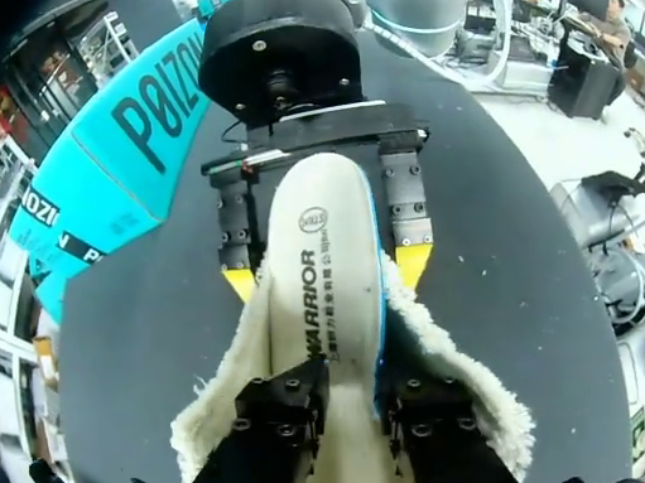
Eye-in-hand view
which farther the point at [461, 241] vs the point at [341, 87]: point at [461, 241]
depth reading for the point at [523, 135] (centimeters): 112
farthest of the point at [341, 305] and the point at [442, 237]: point at [442, 237]
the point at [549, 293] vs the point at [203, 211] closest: point at [549, 293]
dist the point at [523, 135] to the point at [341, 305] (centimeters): 164
